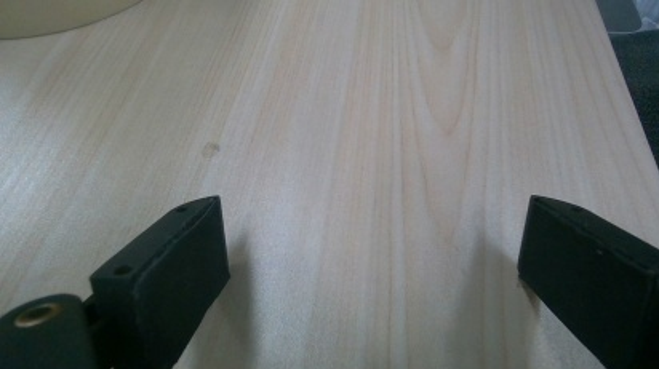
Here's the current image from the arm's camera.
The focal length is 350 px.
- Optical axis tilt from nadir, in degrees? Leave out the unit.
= 29
